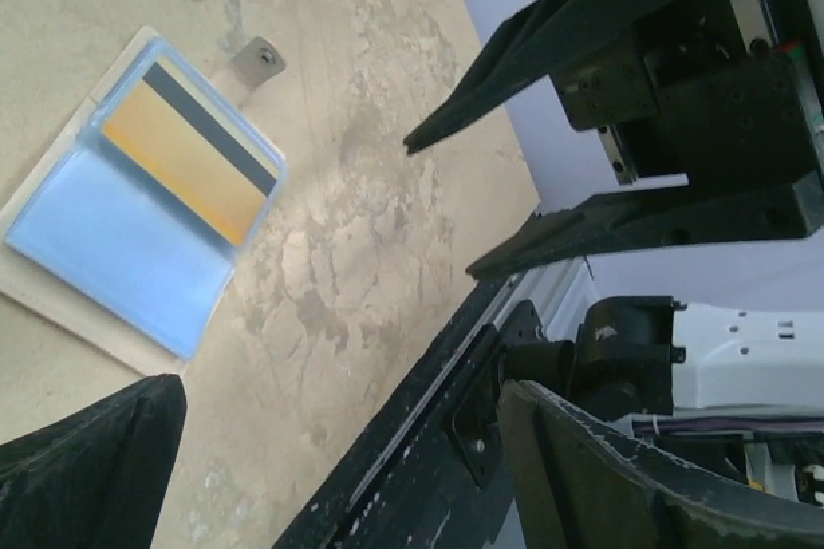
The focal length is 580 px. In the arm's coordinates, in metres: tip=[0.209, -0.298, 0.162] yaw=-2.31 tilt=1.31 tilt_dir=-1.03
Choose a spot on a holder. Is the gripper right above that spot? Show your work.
Holder: pixel (115, 245)
Going straight down, the gripper lands at: (85, 430)
Offset right in the image ~ -0.006 m (as if seen from straight overhead; perspective puts the point's pixel right of the landing spot)
Offset up in the image ~ 0.078 m
Image right, in the arm's axes = (cos(yaw), sin(yaw)) = (cos(-2.31), sin(-2.31)) = (-0.674, -0.739)
Image up, in the arm's axes = (-sin(yaw), cos(yaw)) = (0.739, -0.674)
Move = offset right * image right + offset up * image up = -0.006 * (-0.674, -0.739) + 0.078 * (0.739, -0.674) = (0.062, -0.048) m
Target = tip + move = (0.209, -0.298) + (0.062, -0.048) = (0.271, -0.346) m
Length of the move = sqrt(0.062**2 + (-0.048)**2) = 0.078 m
Lined up (within 0.02 m)? 0.078 >= 0.02, so no
